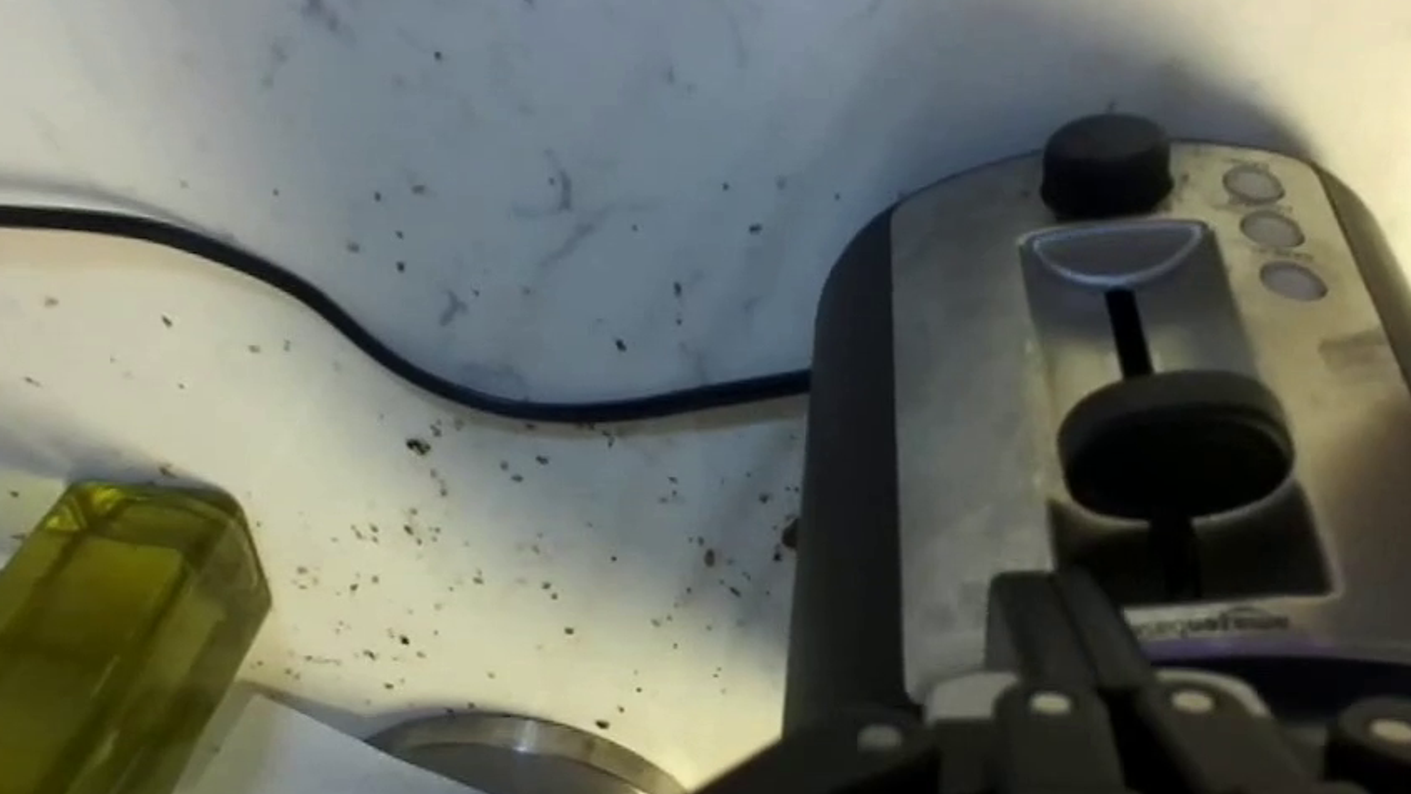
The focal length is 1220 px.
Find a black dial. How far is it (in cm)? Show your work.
Location: (1106, 165)
Edges: (1043, 169), (1168, 162)
Size in pixels = sqrt((1168 - 1043)^2 + (169 - 162)^2) = 125 px
Actual size ≈ 2.7 cm
Depth = focal length * actual size / size in pixels = 1220 * 2.7 / 125 = 26.4 cm
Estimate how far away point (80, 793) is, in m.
0.34
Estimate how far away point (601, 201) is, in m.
0.33
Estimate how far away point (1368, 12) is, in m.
0.29
